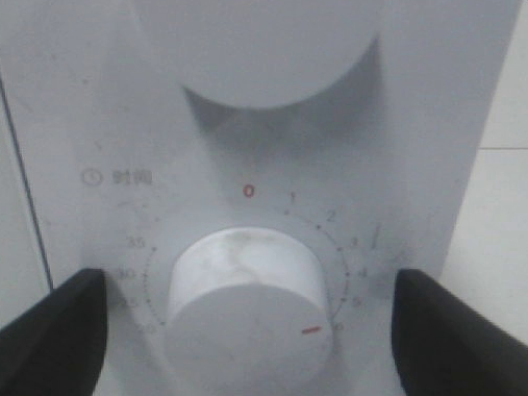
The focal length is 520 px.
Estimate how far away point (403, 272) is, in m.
0.120
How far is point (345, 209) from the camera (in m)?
0.116
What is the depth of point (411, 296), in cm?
11.2
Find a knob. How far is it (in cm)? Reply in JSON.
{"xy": [256, 22], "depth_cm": 7.8}
